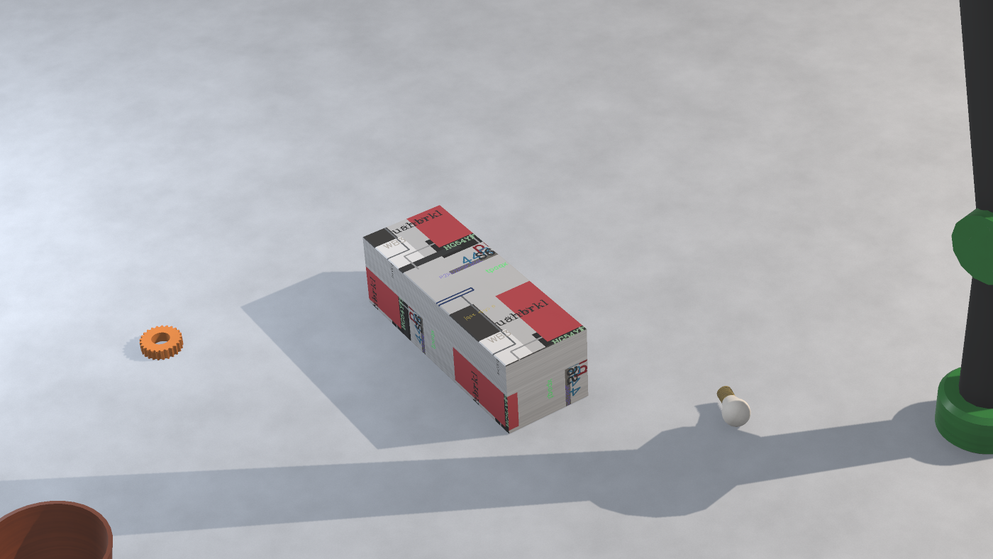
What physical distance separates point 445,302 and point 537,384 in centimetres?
9.8

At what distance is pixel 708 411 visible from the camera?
59.56 inches

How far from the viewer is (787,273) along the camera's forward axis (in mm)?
1646

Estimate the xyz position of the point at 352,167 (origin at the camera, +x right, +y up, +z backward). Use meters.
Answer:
(-0.129, 0.101, -1.800)

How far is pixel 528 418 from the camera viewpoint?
150.5 centimetres

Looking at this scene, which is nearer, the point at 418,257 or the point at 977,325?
the point at 977,325

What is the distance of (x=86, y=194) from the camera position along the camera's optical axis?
1.783 metres

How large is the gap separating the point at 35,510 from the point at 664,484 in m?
0.444

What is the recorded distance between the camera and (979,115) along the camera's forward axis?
4.343 ft

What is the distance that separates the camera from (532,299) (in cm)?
152.3

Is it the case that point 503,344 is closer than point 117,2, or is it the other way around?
point 503,344

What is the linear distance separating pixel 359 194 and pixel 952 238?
0.583 metres

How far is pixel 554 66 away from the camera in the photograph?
1924 millimetres

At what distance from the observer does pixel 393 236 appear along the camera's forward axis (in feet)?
5.238

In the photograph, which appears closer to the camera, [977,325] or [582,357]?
[977,325]

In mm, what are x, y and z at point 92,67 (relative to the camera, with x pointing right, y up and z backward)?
(-396, 208, -1961)

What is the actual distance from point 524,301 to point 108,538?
378 mm
